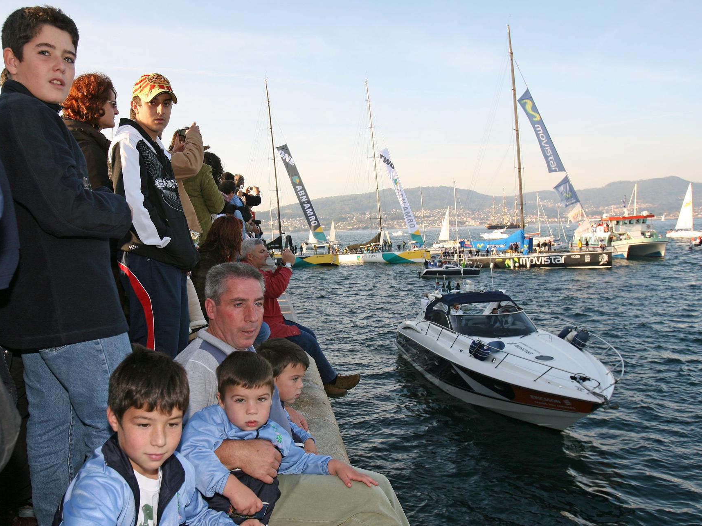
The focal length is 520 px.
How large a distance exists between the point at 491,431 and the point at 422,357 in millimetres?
3069

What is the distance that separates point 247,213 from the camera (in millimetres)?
9267

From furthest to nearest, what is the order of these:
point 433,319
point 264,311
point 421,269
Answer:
point 421,269
point 433,319
point 264,311

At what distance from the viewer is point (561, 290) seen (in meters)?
30.8

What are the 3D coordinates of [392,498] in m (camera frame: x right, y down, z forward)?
(0.23, 1.30, 2.88)

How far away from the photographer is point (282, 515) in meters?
2.56

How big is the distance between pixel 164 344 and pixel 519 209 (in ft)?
157

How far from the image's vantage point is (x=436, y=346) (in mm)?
12109

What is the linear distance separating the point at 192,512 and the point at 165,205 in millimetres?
1763

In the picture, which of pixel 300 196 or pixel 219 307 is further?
pixel 300 196

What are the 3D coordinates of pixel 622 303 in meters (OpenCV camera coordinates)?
(13.19, 1.96, 25.85)

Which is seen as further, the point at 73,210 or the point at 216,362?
the point at 216,362

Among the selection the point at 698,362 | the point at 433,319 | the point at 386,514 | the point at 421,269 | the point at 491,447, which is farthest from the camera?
the point at 421,269

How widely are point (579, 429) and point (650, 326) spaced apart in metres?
12.2

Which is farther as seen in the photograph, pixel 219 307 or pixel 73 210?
pixel 219 307

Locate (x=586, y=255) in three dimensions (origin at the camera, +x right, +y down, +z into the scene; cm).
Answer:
(1826, -57, 4102)

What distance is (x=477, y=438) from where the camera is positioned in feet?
33.1

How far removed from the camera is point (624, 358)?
1583cm

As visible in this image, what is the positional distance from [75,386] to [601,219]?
57.4 metres

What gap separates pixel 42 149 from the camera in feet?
6.88

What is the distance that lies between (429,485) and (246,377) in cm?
674

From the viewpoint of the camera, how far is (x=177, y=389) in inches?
82.0

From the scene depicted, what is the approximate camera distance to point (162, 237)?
3094 mm
